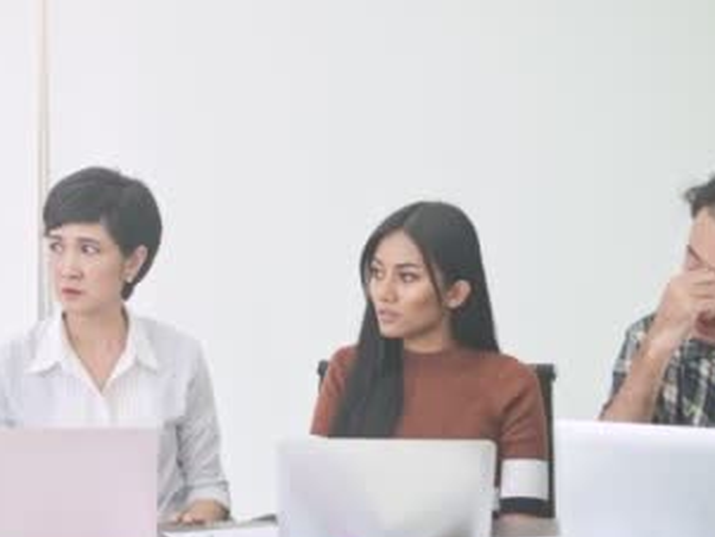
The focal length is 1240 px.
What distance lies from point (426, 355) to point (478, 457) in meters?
0.88

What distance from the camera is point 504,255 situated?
11.7ft

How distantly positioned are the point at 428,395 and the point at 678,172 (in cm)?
149

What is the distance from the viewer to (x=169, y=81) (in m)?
3.44

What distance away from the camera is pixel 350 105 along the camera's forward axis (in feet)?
11.5

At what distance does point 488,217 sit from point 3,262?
4.51 feet

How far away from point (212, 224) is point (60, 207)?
95 cm

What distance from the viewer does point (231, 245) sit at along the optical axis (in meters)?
3.47

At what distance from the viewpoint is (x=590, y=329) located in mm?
3621

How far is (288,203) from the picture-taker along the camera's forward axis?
349 centimetres

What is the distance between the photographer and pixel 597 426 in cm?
164

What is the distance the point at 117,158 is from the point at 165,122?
17cm

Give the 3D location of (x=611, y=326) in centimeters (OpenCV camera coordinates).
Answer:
(72, 17, 363)

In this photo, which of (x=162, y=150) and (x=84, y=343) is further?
(x=162, y=150)

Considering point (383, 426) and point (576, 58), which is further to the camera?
point (576, 58)

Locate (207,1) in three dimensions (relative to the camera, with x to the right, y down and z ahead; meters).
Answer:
(-0.42, -0.75, 3.46)

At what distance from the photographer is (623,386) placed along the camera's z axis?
2300 millimetres

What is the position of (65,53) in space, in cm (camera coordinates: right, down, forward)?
(-82, -60, 341)

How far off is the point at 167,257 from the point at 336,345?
1.77ft

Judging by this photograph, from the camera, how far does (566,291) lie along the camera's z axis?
3.61m

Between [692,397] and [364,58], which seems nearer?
[692,397]
